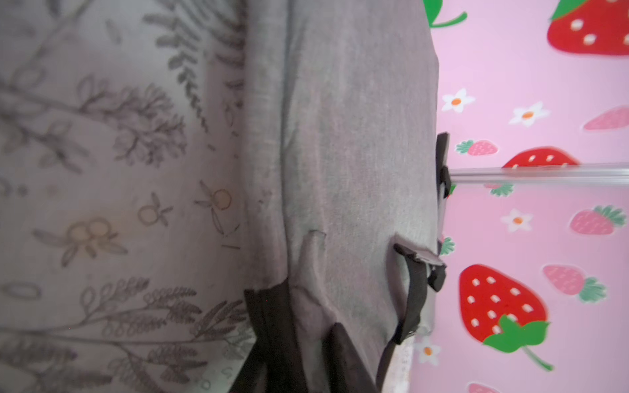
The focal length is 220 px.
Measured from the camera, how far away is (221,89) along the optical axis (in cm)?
8.9

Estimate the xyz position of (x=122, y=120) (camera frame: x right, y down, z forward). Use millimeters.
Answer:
(-57, -21, 64)

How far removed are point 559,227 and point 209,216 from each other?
815mm

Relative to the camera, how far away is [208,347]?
0.09 meters

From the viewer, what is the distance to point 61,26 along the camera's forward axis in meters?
0.05

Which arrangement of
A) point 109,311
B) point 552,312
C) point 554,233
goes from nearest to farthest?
point 109,311
point 552,312
point 554,233

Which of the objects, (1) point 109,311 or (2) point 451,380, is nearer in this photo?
(1) point 109,311

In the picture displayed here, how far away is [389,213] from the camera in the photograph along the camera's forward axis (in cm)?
15.7

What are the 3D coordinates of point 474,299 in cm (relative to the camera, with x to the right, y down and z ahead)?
(41.2, 24.9, 58.3)

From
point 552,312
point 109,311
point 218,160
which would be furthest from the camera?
point 552,312

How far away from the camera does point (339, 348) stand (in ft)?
0.25

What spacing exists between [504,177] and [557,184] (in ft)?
0.36

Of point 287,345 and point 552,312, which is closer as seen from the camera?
point 287,345

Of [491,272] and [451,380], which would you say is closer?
[451,380]

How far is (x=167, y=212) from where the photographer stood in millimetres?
75

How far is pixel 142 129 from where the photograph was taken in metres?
0.07

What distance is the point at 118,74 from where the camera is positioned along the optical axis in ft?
0.21

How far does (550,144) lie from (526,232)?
0.21 metres

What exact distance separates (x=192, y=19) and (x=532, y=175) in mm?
846

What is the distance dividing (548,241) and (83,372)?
825 mm

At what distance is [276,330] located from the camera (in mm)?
73

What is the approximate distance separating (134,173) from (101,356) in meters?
0.05

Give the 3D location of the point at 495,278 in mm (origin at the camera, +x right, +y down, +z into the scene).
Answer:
(464, 197, 585)
